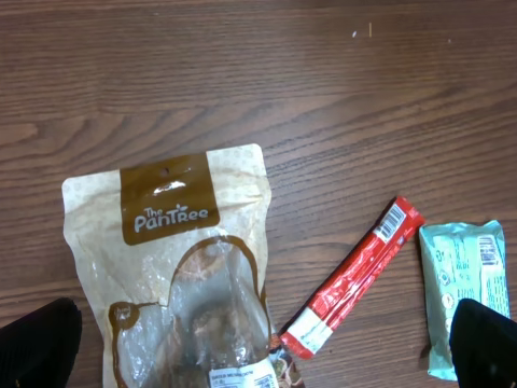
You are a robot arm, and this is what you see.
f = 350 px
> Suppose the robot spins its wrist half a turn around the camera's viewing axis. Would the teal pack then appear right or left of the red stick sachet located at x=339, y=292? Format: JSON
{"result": "left"}
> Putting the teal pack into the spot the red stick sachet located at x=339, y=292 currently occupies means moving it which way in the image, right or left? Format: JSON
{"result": "left"}
